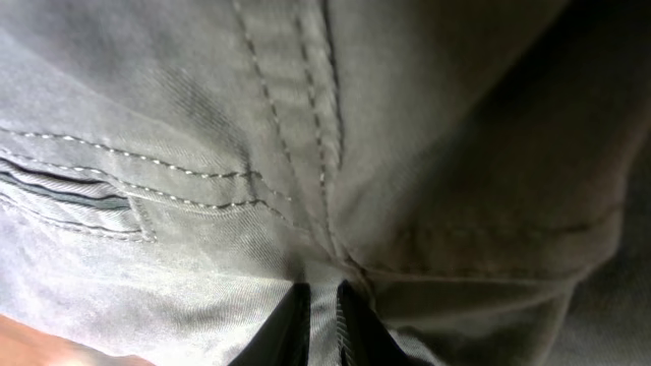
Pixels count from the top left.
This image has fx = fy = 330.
Input: Shift needed to aim at the grey cloth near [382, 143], excluding any forward motion in millimeters? Tell me briefly.
Output: 13 mm to the right and 49 mm up, roughly.
